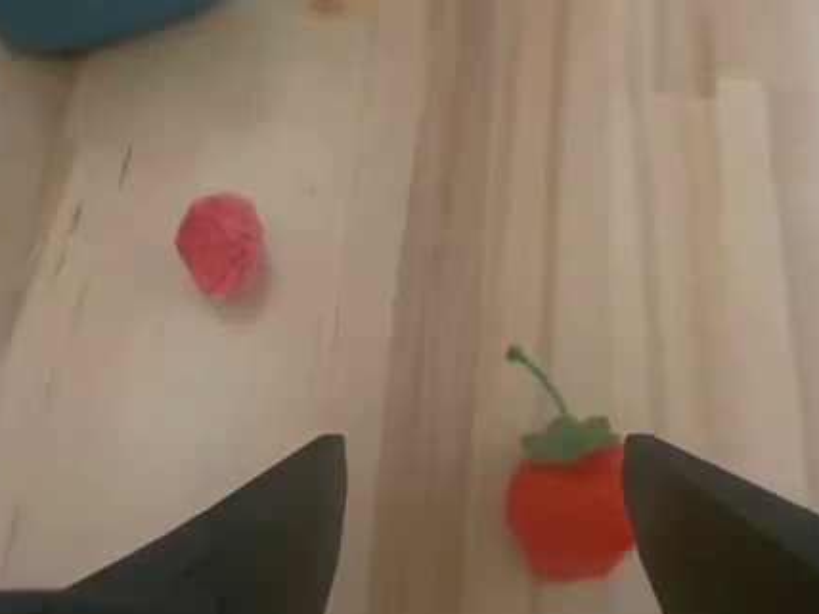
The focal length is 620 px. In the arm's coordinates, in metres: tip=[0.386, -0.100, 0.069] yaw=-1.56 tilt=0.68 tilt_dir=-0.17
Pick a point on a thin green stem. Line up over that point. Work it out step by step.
Thin green stem: pixel (519, 356)
Where the gripper would land: (428, 494)
Gap right in the picture ≈ 0.029 m
Gap up in the picture ≈ 0.045 m
Picture right, in the arm's axes = (cos(yaw), sin(yaw)) = (cos(-1.56), sin(-1.56)) = (0.011, -1.000)
Picture up, in the arm's axes = (-sin(yaw), cos(yaw)) = (1.000, 0.011)
Move = gap right · picture right + gap up · picture up = 0.029 · (0.011, -1.000) + 0.045 · (1.000, 0.011) = (0.045, -0.029) m
Target = tip + move = (0.386, -0.100) + (0.045, -0.029) = (0.431, -0.129) m
Length of the move = √(0.045² + (-0.029)²) = 0.054 m
Lined up to begin with (within 0.02 m)? 0.054 ≥ 0.02, so no
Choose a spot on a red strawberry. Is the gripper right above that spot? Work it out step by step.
Red strawberry: pixel (221, 226)
Where the gripper would land: (428, 494)
Gap right in the picture ≈ -0.064 m
Gap up in the picture ≈ 0.072 m
Picture right, in the arm's axes = (cos(yaw), sin(yaw)) = (cos(-1.56), sin(-1.56)) = (0.011, -1.000)
Picture up, in the arm's axes = (-sin(yaw), cos(yaw)) = (1.000, 0.011)
Move = gap right · picture right + gap up · picture up = -0.064 · (0.011, -1.000) + 0.072 · (1.000, 0.011) = (0.071, 0.065) m
Target = tip + move = (0.386, -0.100) + (0.071, 0.065) = (0.457, -0.035) m
Length of the move = √(0.071² + 0.065²) = 0.096 m
Lined up (within 0.02 m)? 0.096 ≥ 0.02, so no
